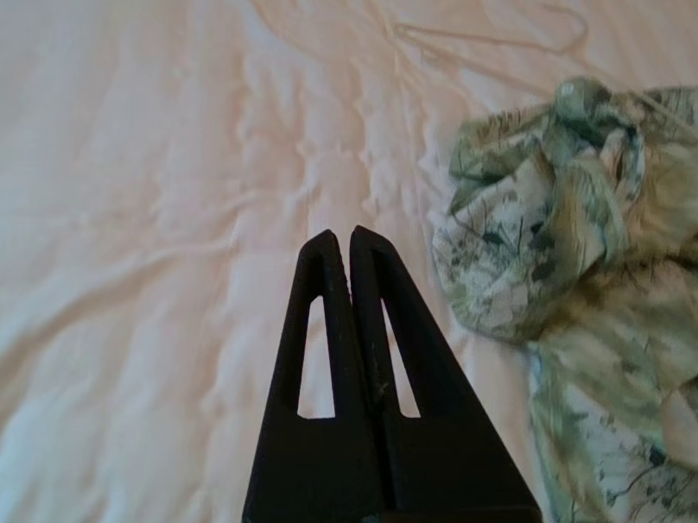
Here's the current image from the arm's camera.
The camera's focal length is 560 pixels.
Q1. Is the surface at 470,20 out past 52 inches from the camera?
(1) No
(2) Yes
A1. 1

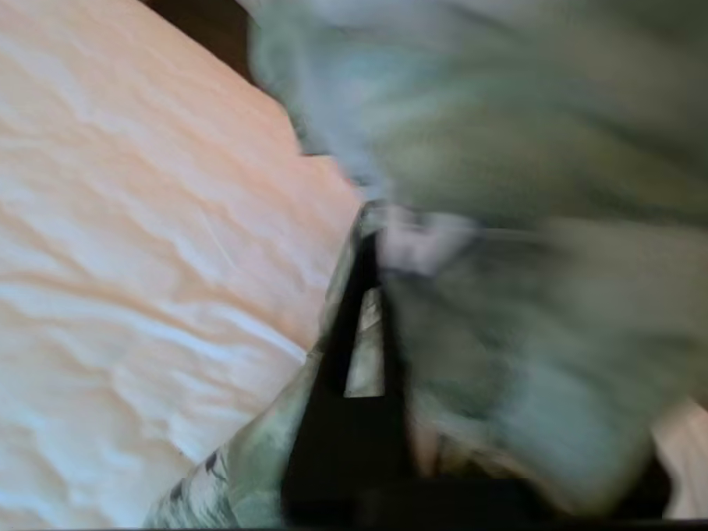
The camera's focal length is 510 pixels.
Q2. Is the surface at 68,261 out past 11 inches from the camera?
(1) No
(2) Yes
A2. 2

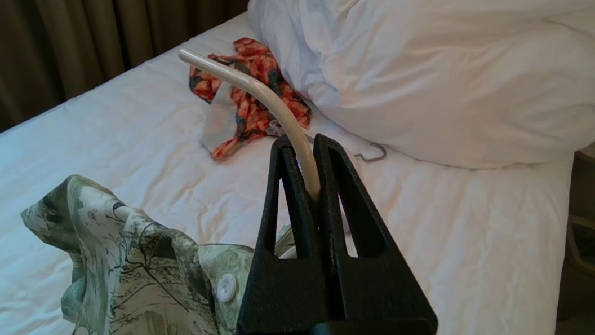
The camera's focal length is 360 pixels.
Q3. Is the surface at 506,85 out past 20 inches from the camera?
(1) Yes
(2) No
A3. 1

